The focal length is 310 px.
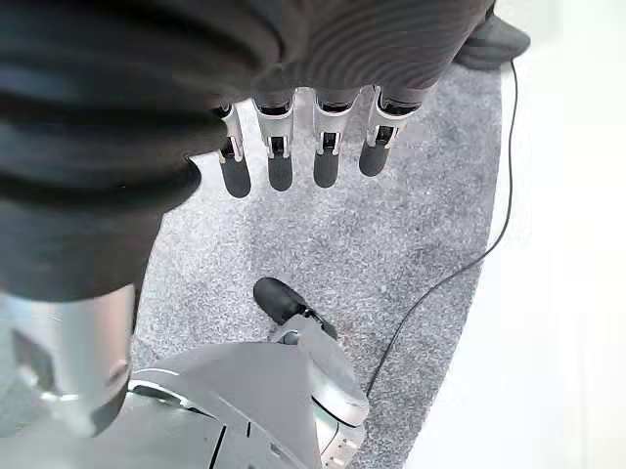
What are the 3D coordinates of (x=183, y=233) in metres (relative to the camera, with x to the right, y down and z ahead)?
(-0.258, -0.041, 0.677)

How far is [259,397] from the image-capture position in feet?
0.524

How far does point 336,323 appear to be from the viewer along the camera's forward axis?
0.616 m

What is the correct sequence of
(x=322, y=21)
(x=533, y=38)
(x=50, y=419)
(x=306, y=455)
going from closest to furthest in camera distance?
1. (x=322, y=21)
2. (x=50, y=419)
3. (x=306, y=455)
4. (x=533, y=38)

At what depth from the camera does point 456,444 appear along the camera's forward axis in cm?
57.2

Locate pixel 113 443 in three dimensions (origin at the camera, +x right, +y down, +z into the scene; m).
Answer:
(-0.057, 0.059, 0.094)

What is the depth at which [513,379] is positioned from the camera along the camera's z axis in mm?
587

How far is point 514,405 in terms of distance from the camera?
0.578 m

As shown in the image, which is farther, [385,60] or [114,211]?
[385,60]

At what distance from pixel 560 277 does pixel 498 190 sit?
21.8 cm

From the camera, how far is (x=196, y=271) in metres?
0.650

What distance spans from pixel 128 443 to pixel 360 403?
0.238 meters

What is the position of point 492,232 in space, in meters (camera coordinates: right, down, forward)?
(0.411, -0.042, 0.662)

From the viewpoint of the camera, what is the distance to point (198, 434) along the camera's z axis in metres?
0.112

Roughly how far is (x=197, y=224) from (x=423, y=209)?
502 mm

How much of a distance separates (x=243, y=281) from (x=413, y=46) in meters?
0.594

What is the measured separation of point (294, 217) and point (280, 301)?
19.7 cm

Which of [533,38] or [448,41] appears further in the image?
[533,38]

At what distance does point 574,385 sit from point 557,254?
257 millimetres

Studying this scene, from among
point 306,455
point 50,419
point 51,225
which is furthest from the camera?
point 306,455

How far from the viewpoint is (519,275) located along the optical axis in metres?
0.636

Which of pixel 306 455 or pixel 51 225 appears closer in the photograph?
pixel 51 225

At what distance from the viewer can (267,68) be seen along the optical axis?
0.069 metres
